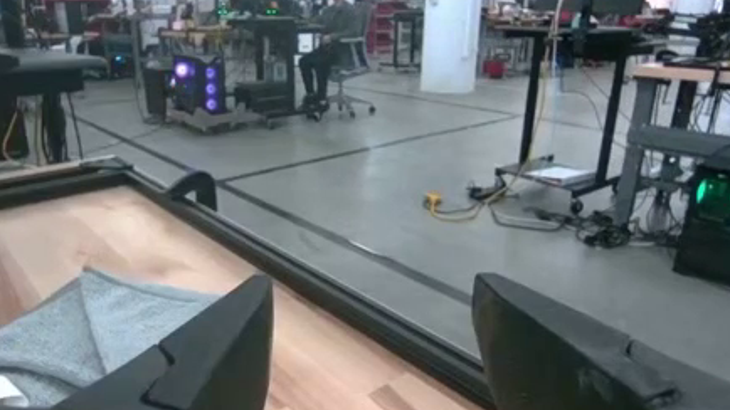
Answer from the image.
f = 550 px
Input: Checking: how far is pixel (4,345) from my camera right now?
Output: ~38.0 centimeters
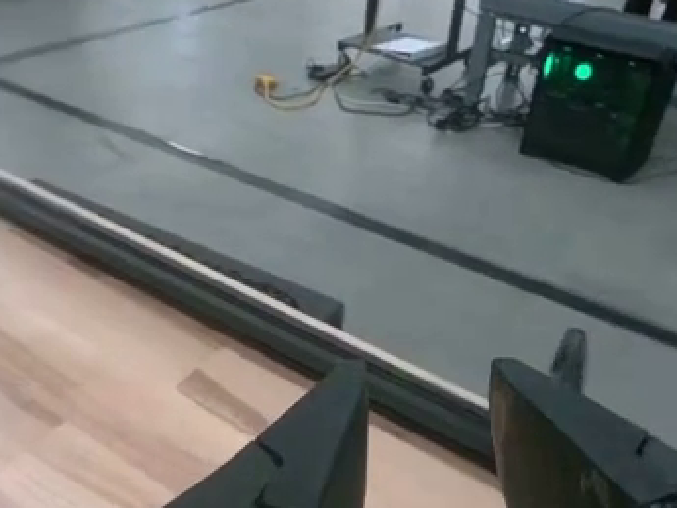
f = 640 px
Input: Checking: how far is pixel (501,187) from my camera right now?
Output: ~237.6 centimeters
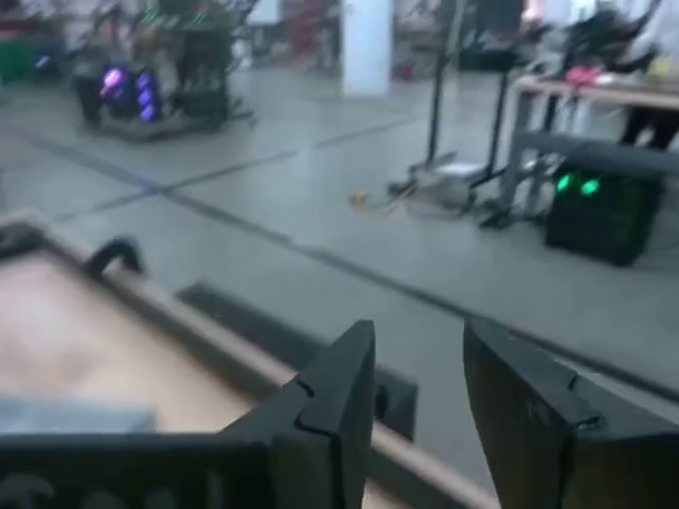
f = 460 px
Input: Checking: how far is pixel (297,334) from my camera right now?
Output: ~93.2 centimeters
